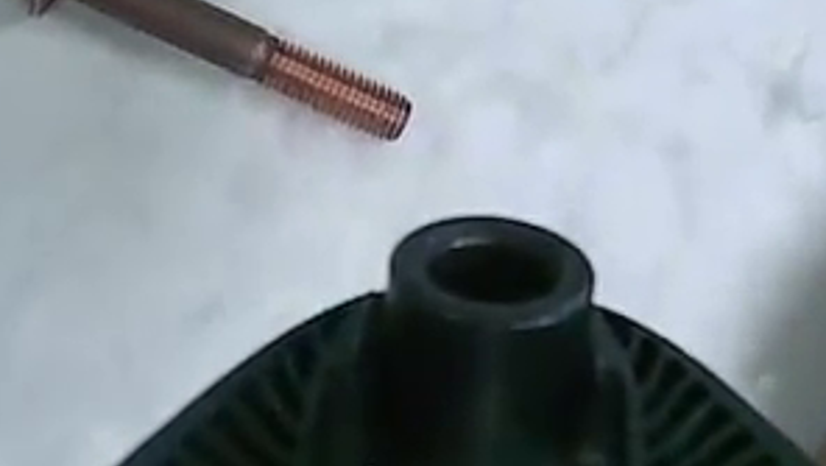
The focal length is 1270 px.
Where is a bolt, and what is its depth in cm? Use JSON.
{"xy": [199, 20], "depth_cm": 21.9}
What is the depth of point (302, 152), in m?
0.231
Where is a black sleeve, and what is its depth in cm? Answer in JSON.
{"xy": [478, 408], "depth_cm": 11.8}
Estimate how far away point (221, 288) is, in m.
0.218
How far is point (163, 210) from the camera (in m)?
0.220
